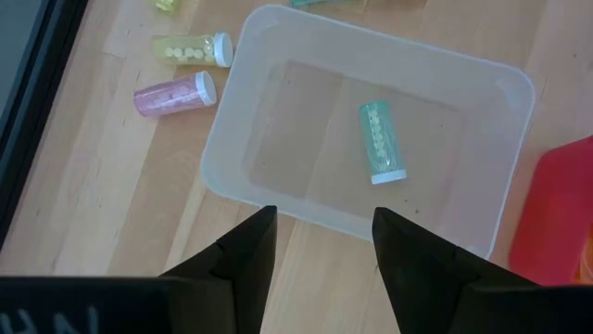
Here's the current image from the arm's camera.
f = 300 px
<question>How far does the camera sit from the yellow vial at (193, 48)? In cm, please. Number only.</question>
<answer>24.9</answer>
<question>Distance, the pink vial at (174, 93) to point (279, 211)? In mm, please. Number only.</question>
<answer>128</answer>
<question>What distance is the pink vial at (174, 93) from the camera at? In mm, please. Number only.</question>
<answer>243</answer>
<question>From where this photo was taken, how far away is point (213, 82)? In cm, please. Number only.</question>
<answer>25.7</answer>
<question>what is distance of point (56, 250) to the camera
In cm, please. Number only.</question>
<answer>25.7</answer>
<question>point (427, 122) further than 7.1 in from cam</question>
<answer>Yes</answer>
